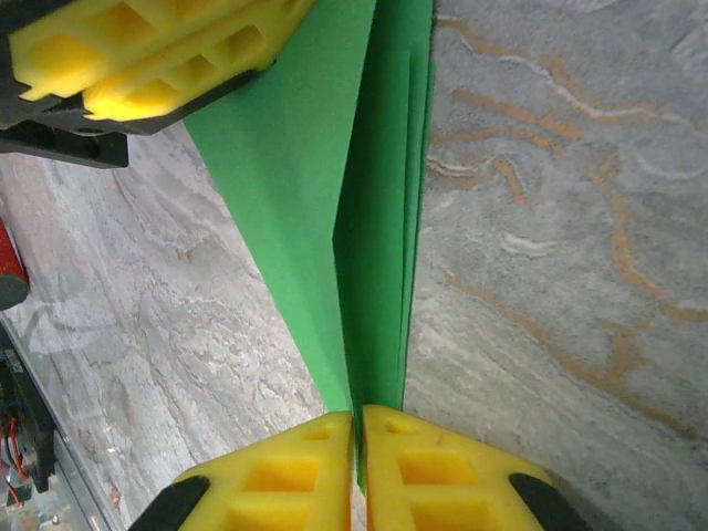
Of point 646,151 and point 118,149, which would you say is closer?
point 646,151

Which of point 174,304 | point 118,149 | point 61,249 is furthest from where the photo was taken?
point 61,249

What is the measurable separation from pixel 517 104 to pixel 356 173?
1.40 inches

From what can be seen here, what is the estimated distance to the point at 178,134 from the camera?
143 millimetres

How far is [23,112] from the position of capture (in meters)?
0.08

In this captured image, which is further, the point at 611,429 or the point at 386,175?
the point at 386,175

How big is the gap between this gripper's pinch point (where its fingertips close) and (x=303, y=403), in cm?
2.4

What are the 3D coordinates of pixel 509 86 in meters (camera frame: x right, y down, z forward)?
(0.025, -0.029, 0.069)

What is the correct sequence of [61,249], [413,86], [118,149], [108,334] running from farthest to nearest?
1. [61,249]
2. [108,334]
3. [118,149]
4. [413,86]

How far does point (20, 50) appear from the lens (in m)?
0.07

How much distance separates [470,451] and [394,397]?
0.02 meters

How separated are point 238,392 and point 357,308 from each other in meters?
0.06

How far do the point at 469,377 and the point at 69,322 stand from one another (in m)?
0.27

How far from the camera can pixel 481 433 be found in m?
0.08

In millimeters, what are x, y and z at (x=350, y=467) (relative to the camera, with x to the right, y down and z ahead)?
(-1, 33, 71)

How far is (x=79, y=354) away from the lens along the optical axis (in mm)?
253

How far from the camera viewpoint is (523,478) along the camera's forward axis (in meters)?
0.06

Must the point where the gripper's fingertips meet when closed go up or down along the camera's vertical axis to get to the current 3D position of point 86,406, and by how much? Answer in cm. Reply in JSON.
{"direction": "down", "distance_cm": 4.8}

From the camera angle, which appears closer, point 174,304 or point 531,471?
point 531,471

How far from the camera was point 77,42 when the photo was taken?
71 mm

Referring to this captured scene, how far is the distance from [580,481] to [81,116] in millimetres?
118

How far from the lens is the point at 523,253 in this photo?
0.07 meters

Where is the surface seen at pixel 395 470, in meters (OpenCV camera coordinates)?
(0.006, 0.031, 0.066)

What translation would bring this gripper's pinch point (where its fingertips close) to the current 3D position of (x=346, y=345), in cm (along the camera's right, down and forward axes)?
(-0.3, -1.8, 0.3)

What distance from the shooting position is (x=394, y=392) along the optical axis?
0.09 metres

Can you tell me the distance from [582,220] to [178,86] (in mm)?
87

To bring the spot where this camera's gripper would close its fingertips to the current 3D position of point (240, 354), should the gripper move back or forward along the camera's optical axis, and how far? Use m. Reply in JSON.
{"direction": "forward", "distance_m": 0.038}
